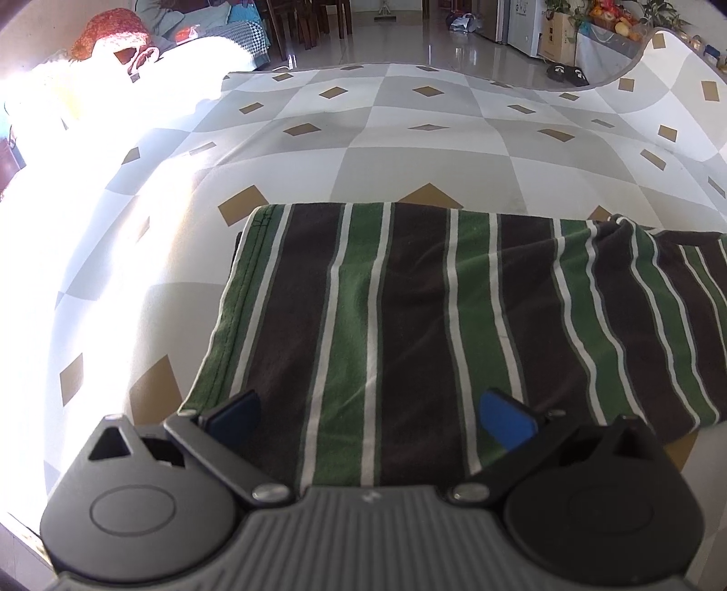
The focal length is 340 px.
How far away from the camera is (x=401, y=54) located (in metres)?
1.890

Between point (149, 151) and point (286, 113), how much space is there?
254 mm

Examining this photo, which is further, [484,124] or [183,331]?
[484,124]

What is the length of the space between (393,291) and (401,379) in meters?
0.060

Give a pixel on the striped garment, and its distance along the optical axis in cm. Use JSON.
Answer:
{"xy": [409, 328], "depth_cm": 19.3}

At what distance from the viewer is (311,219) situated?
0.800ft

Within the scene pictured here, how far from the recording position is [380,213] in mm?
240

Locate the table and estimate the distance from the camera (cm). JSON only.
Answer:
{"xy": [409, 136], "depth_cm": 34.9}

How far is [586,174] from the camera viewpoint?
29.3 cm

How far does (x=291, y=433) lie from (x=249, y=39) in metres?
2.071

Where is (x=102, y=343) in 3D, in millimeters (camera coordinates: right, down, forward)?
(-261, 28, 252)

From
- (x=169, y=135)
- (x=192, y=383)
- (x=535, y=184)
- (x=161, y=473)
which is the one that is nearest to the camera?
(x=161, y=473)

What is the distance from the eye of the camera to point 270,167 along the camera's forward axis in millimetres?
326

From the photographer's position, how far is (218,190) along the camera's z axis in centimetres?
31.5

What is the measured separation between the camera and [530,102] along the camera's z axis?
0.526 meters

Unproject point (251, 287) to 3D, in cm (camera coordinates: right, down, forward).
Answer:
(-8.1, -1.8, 21.9)

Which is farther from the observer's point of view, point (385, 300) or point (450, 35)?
point (450, 35)

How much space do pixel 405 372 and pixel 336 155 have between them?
25.2cm

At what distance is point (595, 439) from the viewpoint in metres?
0.076
